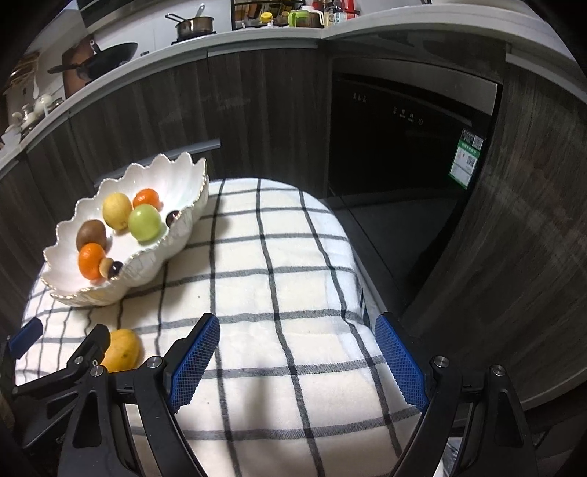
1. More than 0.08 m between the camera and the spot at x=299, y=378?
yes
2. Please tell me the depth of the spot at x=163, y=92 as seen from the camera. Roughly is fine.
51 cm
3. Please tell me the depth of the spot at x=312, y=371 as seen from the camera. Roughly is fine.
16 cm
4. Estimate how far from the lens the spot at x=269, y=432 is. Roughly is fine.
13 cm
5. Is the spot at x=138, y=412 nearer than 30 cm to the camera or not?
yes
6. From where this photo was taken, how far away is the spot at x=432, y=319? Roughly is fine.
41 cm
